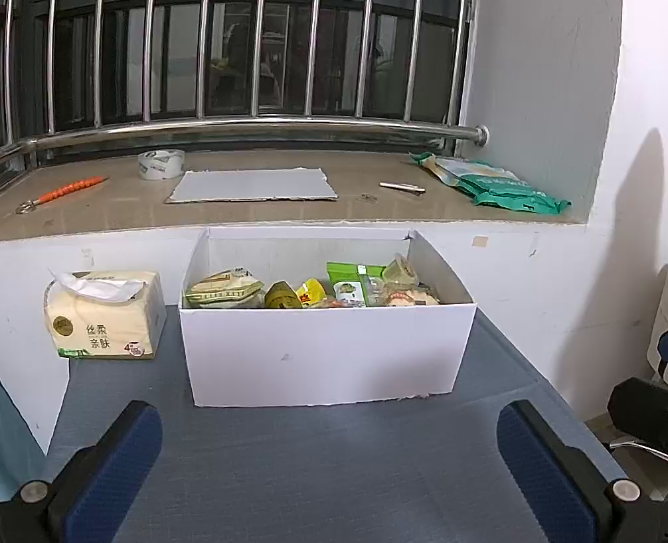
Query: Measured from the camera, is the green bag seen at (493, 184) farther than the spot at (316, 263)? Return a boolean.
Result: true
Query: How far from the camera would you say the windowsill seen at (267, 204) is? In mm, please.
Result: around 617 millimeters
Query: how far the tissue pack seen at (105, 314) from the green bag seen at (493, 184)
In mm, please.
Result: around 691 millimeters
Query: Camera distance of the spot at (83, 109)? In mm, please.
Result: around 788 millimeters
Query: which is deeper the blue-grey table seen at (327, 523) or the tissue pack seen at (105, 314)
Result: the tissue pack
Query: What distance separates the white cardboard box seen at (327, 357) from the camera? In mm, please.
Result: around 382 millimeters
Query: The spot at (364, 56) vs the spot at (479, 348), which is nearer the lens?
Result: the spot at (479, 348)
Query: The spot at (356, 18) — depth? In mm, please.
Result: around 889 millimeters
